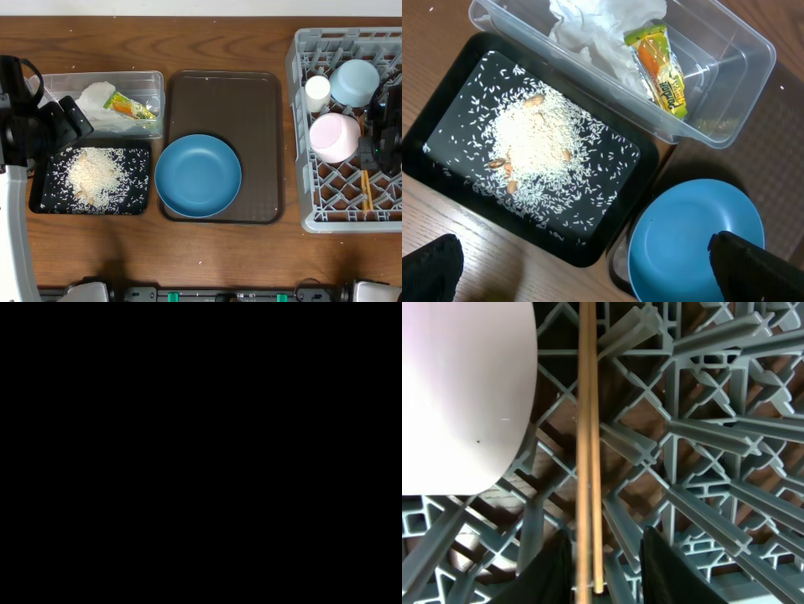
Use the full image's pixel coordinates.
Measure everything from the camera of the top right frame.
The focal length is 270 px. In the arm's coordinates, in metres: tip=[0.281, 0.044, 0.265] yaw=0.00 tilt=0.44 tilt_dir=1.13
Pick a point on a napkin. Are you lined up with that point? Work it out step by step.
Napkin: pixel (602, 24)
Where the gripper would land: (542, 164)
Offset right in the picture ≈ 0.068 m
Offset up in the picture ≈ 0.171 m
Picture right, in the arm's axes = (cos(yaw), sin(yaw)) = (cos(0.00), sin(0.00)) = (1.000, 0.000)
Picture up, in the arm's axes = (-sin(yaw), cos(yaw)) = (0.000, 1.000)
Move = offset right × picture right + offset up × picture up = 0.068 × (1.000, 0.000) + 0.171 × (0.000, 1.000) = (0.068, 0.171) m
Target = tip + move = (0.281, 0.044) + (0.068, 0.171) = (0.349, 0.215) m
Distance to move = √(0.068² + 0.171²) = 0.184 m
Lined up (within 0.02 m)? 0.184 ≥ 0.02, so no
